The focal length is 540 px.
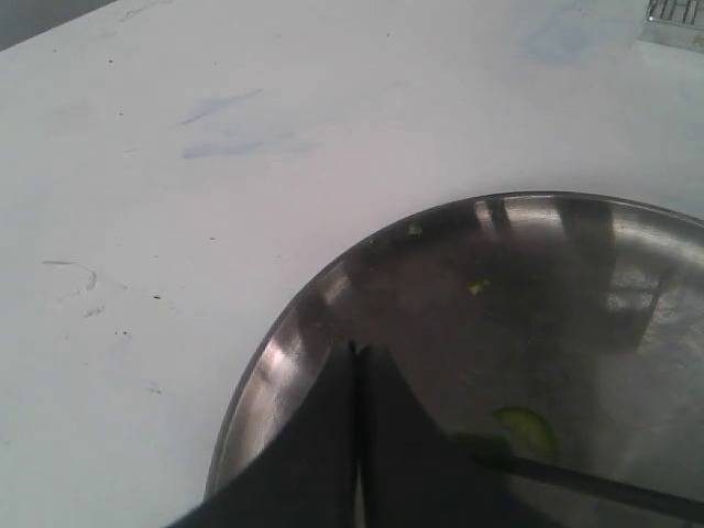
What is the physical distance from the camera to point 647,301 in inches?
8.89

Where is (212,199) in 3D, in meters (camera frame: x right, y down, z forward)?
(-0.072, -0.021, 0.285)

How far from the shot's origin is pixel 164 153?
31.1cm

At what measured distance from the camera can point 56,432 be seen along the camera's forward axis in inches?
8.32

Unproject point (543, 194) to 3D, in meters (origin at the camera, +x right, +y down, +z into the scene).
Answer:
(0.091, -0.021, 0.255)

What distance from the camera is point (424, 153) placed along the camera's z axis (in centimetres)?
29.8

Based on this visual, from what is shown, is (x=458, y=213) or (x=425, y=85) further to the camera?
(x=425, y=85)

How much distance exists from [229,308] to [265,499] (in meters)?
0.18

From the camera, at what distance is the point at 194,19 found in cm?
40.5

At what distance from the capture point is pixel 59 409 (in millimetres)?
217

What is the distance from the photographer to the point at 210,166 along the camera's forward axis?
0.30 m

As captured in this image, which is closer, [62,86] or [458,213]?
[458,213]

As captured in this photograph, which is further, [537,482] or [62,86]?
[62,86]

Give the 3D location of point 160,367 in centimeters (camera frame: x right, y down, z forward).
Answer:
(-7.9, 5.3, 22.5)

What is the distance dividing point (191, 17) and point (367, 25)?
133mm

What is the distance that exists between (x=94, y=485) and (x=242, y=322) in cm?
8.0

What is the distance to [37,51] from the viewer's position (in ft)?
1.28

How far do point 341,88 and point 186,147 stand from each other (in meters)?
0.10

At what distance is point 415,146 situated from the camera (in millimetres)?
302

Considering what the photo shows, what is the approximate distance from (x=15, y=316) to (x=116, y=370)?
0.198ft

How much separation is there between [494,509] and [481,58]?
1.094 feet

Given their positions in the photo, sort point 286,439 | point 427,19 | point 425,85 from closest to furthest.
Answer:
point 286,439, point 425,85, point 427,19

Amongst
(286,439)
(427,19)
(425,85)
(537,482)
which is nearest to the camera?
(286,439)
